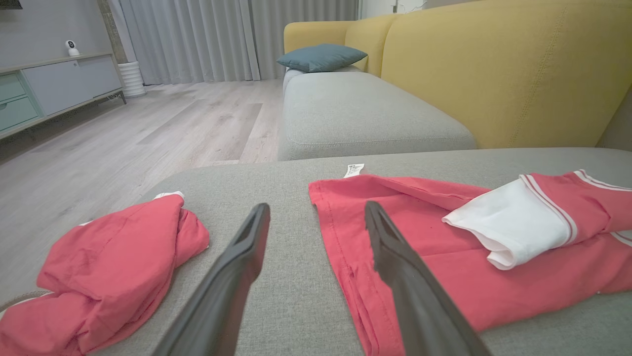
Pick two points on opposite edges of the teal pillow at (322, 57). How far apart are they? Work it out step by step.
True size ~ 65.5 cm
Edge pixels: (277, 60), (367, 55)
Apparent size = sqrt((367 - 277)**2 + (60 - 55)**2) = 90 px
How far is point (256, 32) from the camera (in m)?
3.23
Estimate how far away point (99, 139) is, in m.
1.63
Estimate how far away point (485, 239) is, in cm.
23.3
